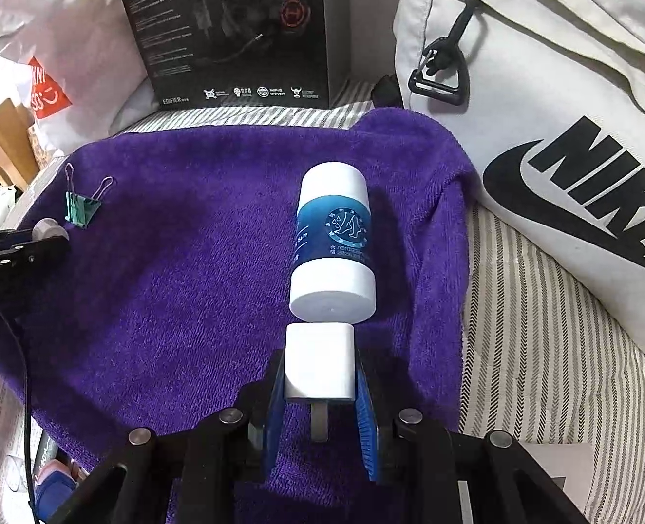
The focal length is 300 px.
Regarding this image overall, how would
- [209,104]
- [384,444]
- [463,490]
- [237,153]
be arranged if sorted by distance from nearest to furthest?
[384,444] < [463,490] < [237,153] < [209,104]

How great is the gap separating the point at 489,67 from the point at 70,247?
0.30m

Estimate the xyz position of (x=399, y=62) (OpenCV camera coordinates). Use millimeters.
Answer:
(50, -132, 161)

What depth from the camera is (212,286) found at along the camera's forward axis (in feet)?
0.49

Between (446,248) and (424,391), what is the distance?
0.06m

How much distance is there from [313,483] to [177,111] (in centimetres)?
37.1

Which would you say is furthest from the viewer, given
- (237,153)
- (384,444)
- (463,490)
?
(237,153)

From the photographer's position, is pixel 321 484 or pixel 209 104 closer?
pixel 321 484

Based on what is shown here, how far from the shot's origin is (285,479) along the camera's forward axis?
98mm

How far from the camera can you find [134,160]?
0.20 metres

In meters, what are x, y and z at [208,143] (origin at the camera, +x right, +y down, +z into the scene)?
(-0.079, -0.084, 0.188)

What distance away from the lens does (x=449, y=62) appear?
4.81 inches

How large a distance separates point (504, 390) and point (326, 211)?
12.0 centimetres

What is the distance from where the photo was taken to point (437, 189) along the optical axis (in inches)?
5.53

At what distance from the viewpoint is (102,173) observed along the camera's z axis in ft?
0.69

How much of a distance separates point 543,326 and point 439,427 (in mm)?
113

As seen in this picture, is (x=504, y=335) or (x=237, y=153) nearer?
(x=504, y=335)

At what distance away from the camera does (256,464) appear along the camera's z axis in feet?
0.19

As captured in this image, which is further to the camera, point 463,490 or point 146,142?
point 146,142

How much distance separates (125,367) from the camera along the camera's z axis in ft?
0.41

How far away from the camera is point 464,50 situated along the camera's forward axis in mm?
114

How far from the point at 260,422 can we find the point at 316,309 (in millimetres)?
55

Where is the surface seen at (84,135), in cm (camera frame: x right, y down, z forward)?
(-29.2, -16.4, 25.8)
